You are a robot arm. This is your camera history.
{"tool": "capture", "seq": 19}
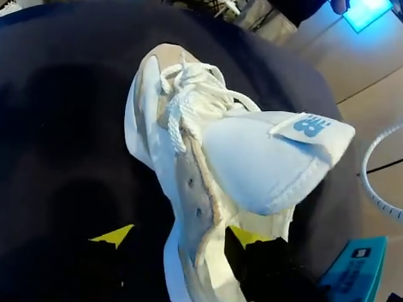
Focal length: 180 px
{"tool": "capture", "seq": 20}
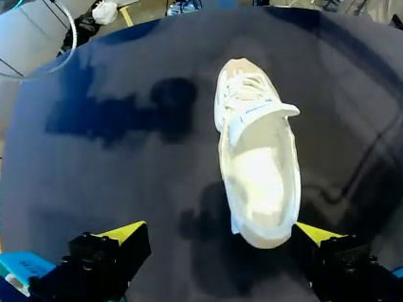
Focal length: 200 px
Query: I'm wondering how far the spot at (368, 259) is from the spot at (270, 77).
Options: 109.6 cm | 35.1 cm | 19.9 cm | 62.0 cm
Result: 35.1 cm
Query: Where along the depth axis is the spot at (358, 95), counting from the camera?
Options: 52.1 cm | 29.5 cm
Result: 29.5 cm
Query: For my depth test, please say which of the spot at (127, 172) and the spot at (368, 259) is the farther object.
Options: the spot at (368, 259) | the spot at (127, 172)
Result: the spot at (127, 172)
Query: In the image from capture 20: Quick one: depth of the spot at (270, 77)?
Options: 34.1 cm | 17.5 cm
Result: 34.1 cm
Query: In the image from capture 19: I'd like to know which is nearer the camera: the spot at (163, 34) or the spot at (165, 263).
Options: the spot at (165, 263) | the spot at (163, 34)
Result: the spot at (165, 263)
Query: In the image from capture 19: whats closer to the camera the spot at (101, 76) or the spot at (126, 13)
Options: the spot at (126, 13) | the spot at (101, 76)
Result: the spot at (101, 76)
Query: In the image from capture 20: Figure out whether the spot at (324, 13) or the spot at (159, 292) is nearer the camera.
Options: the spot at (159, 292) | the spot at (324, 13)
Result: the spot at (159, 292)
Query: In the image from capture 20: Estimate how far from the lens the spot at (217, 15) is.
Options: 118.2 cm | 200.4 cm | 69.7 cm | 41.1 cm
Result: 41.1 cm
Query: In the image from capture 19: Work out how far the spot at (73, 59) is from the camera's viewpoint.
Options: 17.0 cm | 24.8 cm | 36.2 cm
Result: 17.0 cm
